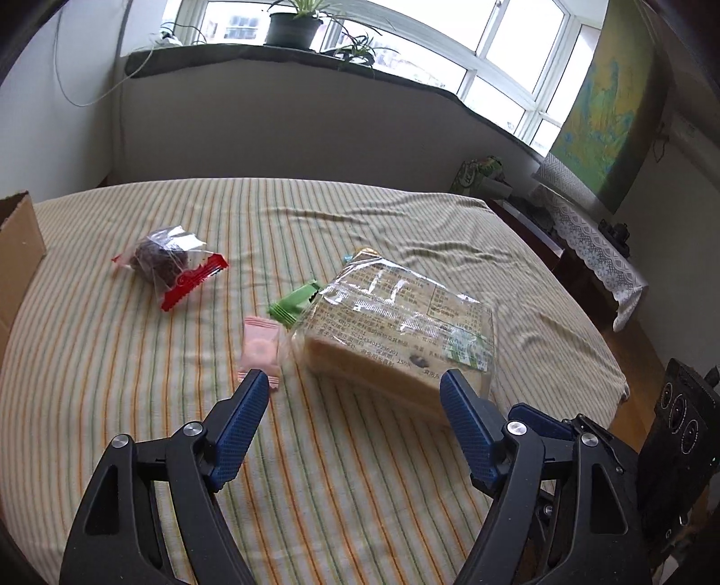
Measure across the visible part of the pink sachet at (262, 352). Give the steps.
True size ≈ 2.0 cm
Edges: (241, 350), (278, 355)
Apparent size = √((278 - 241)² + (355 - 350)²) = 37 px
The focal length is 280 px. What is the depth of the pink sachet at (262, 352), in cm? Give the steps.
Distance = focal length · true size / apparent size = 280 · 2.0 / 37 = 15.1 cm
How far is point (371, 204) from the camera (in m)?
0.312
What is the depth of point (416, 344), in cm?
13.5
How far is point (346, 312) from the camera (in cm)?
13.9
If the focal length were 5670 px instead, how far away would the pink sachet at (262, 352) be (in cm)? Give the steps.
Distance = focal length · true size / apparent size = 5670 · 2.0 / 37 = 306.5 cm
